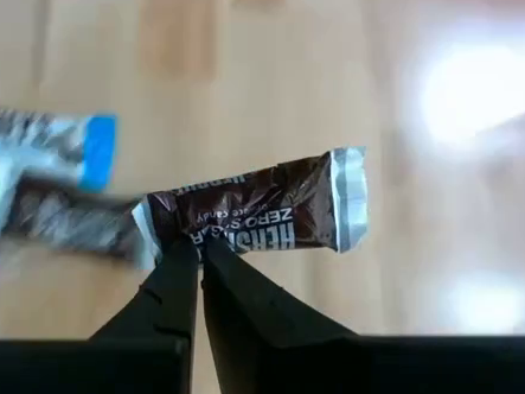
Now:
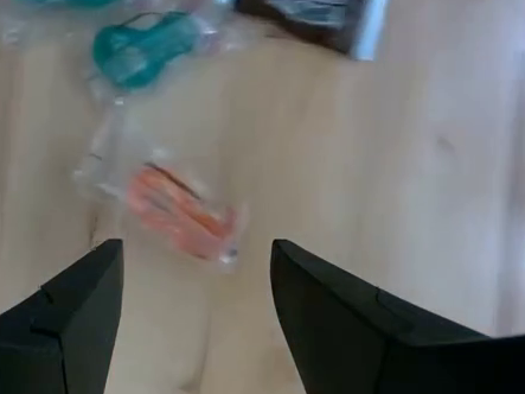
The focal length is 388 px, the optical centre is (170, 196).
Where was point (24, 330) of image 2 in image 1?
on the gripper
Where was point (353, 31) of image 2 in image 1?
[135, 241]
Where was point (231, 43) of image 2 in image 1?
[8, 267]
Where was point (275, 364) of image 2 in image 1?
out of view
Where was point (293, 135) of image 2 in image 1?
hidden
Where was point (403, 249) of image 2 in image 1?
out of view
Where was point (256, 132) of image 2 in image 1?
hidden
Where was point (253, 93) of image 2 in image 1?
[33, 318]
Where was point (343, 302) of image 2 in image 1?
on the gripper
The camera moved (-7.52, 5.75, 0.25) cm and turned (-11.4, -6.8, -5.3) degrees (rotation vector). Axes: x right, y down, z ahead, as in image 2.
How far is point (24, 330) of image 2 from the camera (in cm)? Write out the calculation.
Same point in image 1: it moves with the camera, so can't triangulate
Depth ≈ 6.0 cm
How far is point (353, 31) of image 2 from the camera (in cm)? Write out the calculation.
Same point in image 1: (135, 241)
Lens distortion: small
With the camera's turn undone = (135, 241) rotated by (11.4, 6.8, 5.3) degrees = (181, 162)
Parallax in x = 181 - 353 = -172 px
Pixels from centre = 181 - 170 = 11 px
Depth = (focal length × move right - pixels from centre × move ahead) / parallax = (388 × (-7.52) - 11 × 0.25) / (-172) = (-2917.76 - 2.75) / (-172) = -2920.51 / (-172) = 17.0 cm
